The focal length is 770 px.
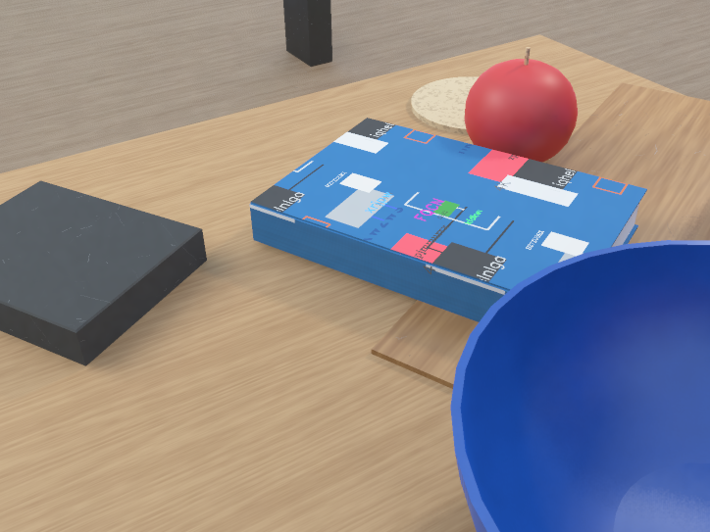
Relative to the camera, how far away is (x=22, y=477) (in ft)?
0.98

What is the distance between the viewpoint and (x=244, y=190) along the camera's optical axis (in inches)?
18.63

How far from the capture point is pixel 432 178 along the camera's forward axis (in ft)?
1.40

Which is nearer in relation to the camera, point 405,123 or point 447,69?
point 405,123

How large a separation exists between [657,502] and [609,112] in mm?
340

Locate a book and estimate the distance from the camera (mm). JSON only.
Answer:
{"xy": [439, 215], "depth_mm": 397}

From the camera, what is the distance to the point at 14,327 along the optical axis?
36.0 centimetres

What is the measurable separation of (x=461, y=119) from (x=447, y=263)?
0.677 ft

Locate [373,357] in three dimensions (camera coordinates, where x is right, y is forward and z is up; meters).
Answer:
(0.008, 0.351, -0.041)

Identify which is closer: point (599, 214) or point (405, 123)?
point (599, 214)

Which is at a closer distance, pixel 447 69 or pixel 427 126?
pixel 427 126

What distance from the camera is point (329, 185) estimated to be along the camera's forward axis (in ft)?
1.39

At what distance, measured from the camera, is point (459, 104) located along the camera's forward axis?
560 millimetres

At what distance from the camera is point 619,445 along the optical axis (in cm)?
29.6

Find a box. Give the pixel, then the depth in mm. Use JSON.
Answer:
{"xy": [69, 268], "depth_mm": 373}

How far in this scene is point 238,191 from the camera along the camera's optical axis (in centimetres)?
47.2

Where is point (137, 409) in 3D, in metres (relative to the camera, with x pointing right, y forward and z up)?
(-0.092, 0.327, -0.061)

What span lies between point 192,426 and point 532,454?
5.39 inches

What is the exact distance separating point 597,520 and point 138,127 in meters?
2.22
